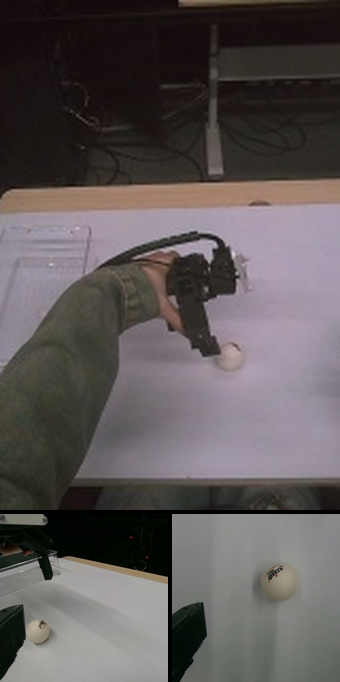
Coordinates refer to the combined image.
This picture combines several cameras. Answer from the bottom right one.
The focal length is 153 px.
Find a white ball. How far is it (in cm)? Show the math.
Pixel: (279, 581)
Opposite edges: (266, 595), (293, 568)
Apparent span = √((293 - 266)² + (595 - 568)²) = 38 px
Actual span ≈ 3.7 cm
Distance = focal length · actual span / apparent span = 153 · 3.7 / 38 = 14.9 cm
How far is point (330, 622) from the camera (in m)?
0.190
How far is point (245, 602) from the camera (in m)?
0.183
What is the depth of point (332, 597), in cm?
18.9
